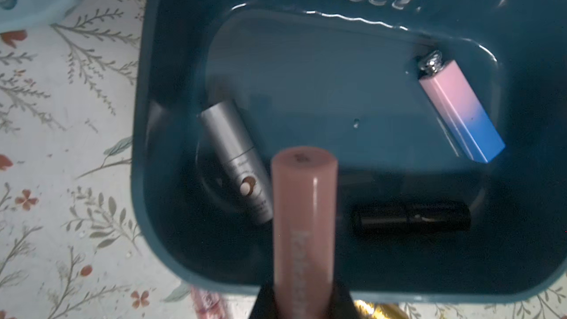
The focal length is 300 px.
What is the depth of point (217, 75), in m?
0.193
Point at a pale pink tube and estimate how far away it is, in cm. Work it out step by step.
Location: (304, 168)
Opposite edges: (274, 265), (333, 265)
Span in the image = 333 - 274 = 59 px
Real span: about 1.6 cm
Depth = focal length * real span / span in the image = 300 * 1.6 / 59 = 8.1 cm
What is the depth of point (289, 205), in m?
0.076
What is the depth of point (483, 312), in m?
0.237
